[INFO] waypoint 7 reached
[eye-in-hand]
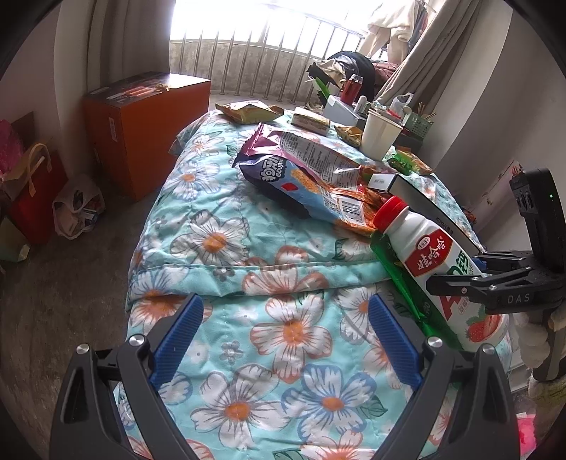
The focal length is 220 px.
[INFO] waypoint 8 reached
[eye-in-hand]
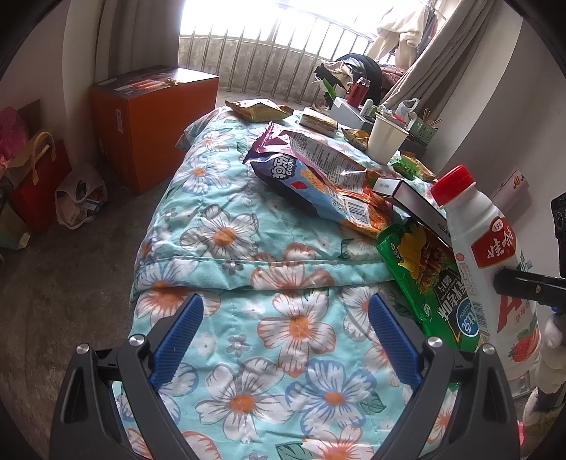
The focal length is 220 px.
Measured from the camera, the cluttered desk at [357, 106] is 1.024 m away.
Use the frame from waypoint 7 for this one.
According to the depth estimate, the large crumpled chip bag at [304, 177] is 0.237 m from the camera.
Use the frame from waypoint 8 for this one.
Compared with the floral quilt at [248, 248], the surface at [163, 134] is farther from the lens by 0.498 m.
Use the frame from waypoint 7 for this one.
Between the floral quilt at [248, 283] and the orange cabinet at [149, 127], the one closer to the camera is the floral quilt.
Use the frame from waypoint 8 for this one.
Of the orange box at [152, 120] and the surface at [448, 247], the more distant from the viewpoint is the orange box at [152, 120].
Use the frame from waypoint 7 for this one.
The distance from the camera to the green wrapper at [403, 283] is 0.195 m.
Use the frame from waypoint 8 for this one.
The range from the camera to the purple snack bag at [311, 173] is 0.243 m.
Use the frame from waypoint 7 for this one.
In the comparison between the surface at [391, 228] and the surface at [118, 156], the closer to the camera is the surface at [391, 228].
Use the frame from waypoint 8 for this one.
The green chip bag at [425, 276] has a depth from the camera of 0.235 m.
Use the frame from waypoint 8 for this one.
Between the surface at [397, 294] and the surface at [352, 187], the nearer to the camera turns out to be the surface at [397, 294].
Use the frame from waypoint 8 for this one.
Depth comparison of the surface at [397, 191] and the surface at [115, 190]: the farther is the surface at [115, 190].
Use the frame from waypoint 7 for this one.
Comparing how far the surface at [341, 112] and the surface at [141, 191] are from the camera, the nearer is the surface at [141, 191].
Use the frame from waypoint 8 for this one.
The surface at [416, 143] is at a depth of 1.039 m.
